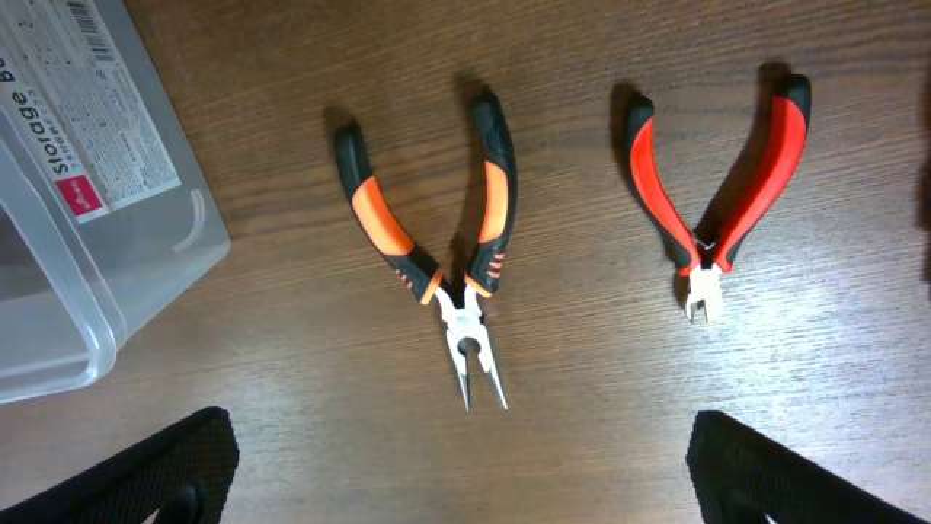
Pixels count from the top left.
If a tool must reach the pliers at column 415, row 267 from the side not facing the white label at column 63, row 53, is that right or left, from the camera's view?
right
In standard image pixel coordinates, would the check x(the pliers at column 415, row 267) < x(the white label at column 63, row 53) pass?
no
